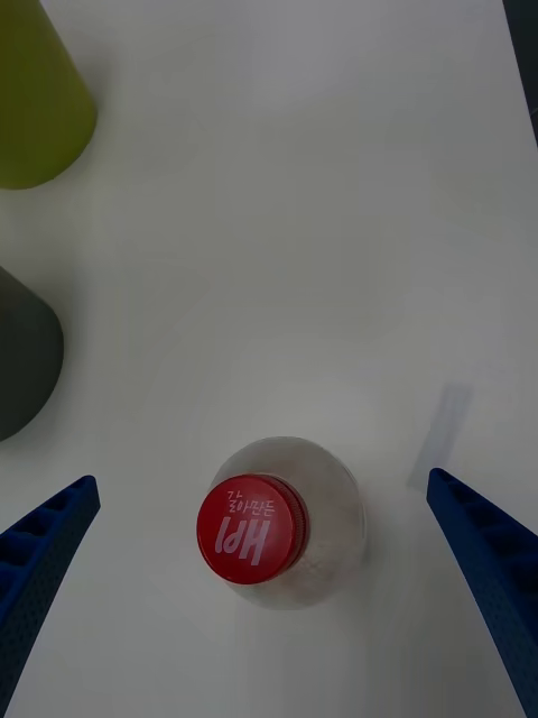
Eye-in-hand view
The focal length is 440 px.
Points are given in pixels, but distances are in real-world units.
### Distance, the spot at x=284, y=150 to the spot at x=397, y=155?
My estimate is 10.6 cm.

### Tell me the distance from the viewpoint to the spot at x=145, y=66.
It's roughly 49.8 cm from the lens.

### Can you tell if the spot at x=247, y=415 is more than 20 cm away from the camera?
yes

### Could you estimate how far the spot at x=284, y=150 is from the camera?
I'd say 42.2 cm.

